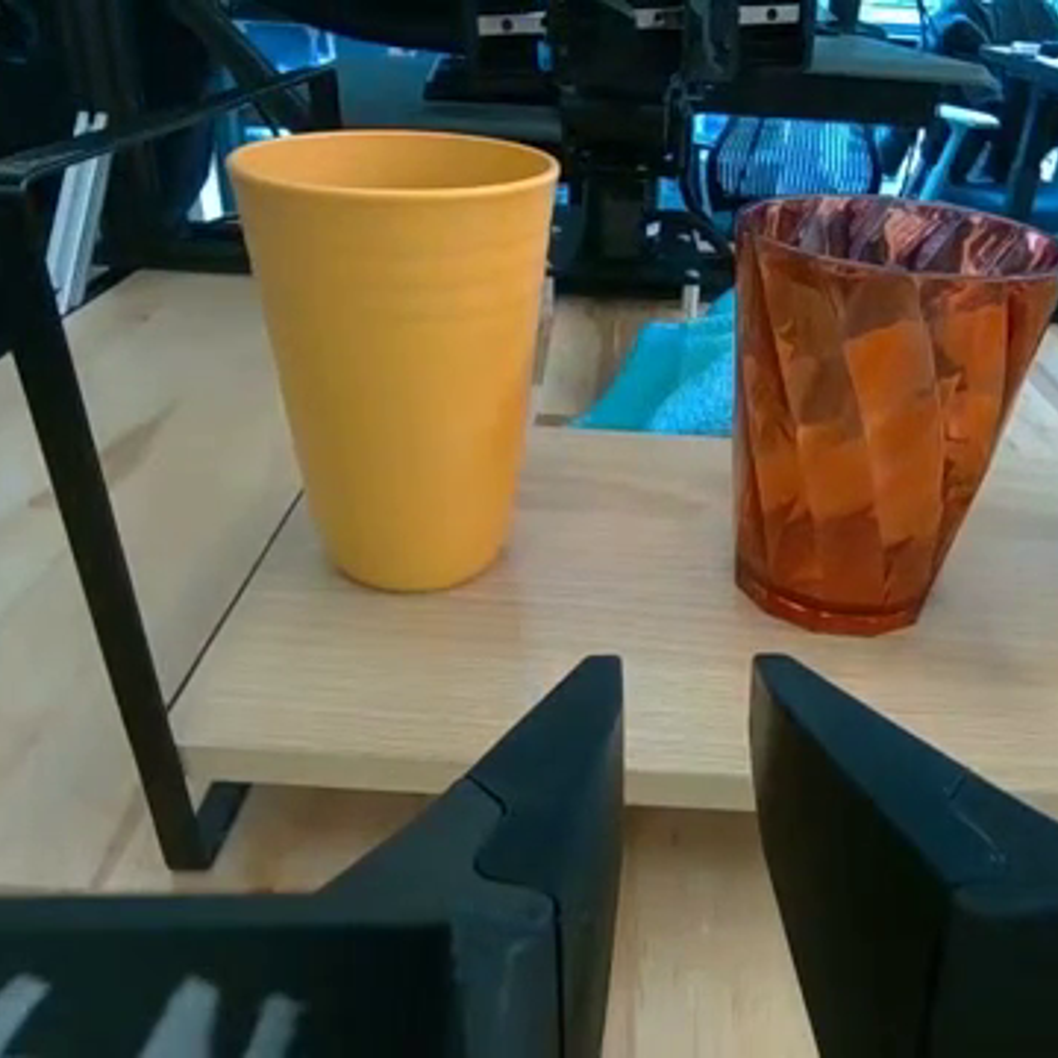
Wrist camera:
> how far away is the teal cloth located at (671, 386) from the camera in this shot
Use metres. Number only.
0.492
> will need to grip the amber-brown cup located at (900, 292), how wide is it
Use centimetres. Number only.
7.1
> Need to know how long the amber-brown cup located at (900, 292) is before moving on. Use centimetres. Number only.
13.0
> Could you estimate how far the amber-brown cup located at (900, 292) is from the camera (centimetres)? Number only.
22.4
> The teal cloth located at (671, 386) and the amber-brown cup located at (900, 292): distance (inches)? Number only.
10.6
